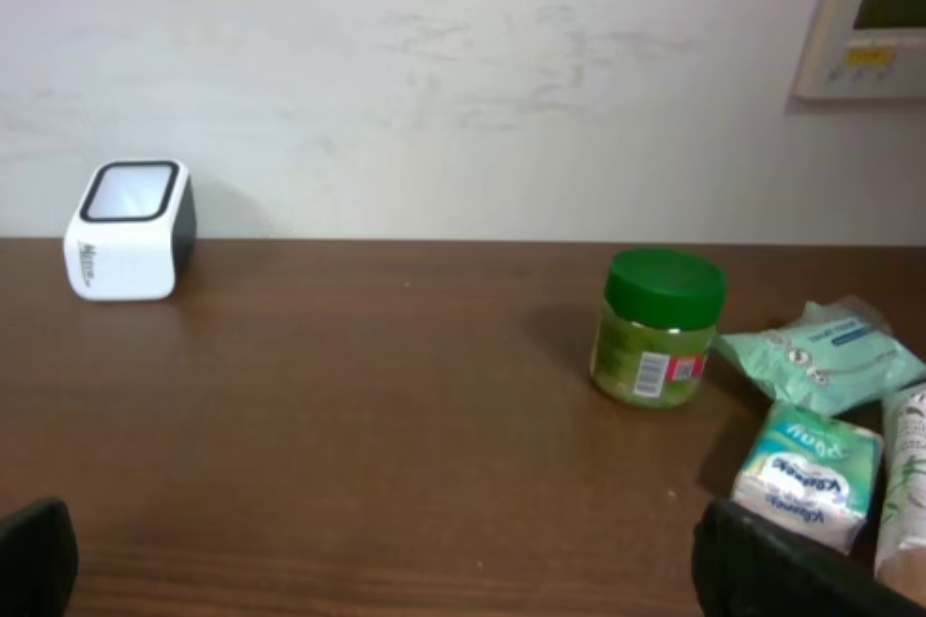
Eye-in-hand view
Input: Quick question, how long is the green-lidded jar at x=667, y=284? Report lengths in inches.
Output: 3.9 in
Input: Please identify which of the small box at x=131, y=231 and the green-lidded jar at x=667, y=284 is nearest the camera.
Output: the green-lidded jar
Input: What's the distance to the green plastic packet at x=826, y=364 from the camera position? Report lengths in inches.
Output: 14.4 in
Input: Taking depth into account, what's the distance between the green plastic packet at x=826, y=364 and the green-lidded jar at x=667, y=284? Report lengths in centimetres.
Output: 11.5 cm
